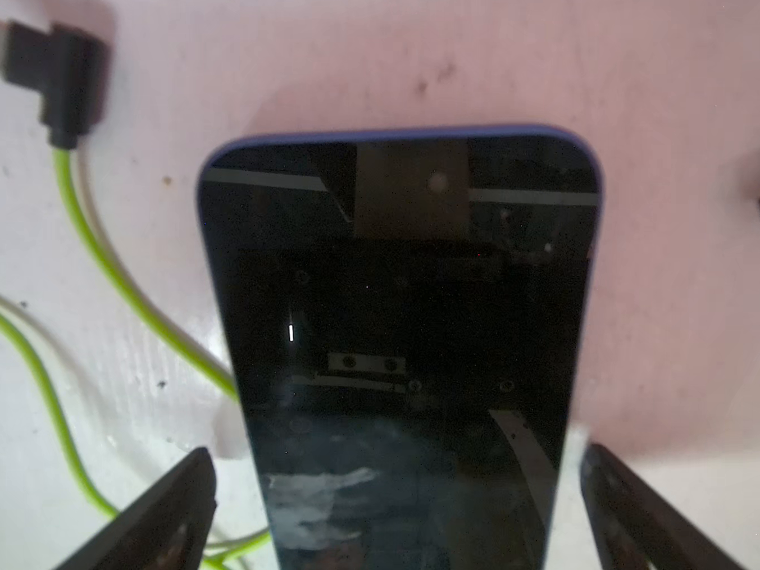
Operator: How far is the phone seen at column 399, row 251 from the end effector fingertips? Measure in mm. Just the number.
Robot: 56
